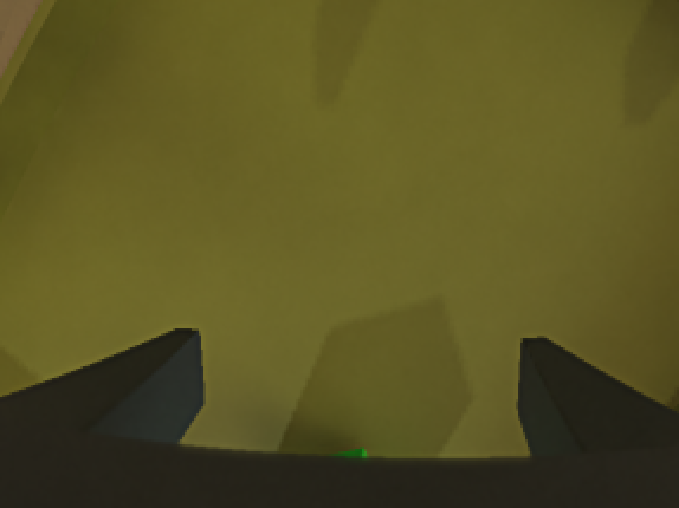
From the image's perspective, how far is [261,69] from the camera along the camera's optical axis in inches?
5.99

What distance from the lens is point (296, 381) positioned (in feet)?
0.555

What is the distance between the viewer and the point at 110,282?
0.170 meters

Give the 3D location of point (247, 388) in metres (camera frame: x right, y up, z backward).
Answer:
(-0.023, -0.034, -0.172)

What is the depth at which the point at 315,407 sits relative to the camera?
170mm

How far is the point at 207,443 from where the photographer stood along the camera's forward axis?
0.177 meters

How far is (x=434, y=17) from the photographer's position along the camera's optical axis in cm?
14.4

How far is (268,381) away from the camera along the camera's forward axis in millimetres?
170

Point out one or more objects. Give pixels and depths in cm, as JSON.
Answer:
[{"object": "tray", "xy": [393, 131], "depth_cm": 15.2}]

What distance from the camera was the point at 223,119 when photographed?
0.156m
